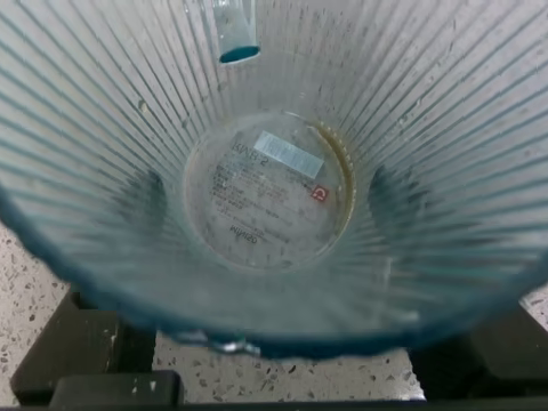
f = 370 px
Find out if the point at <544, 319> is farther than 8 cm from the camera Yes.
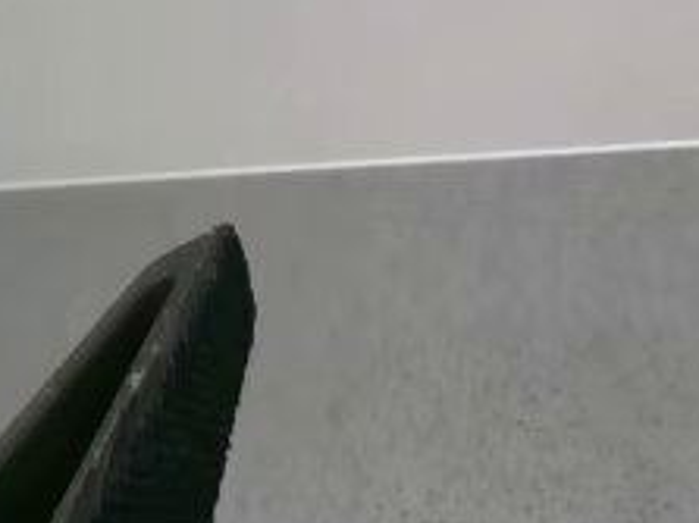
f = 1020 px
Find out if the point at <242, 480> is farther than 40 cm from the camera Yes.
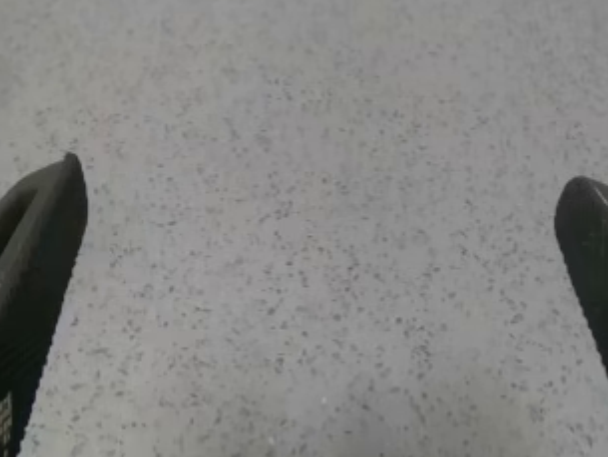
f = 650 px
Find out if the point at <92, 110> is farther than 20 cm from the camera Yes.
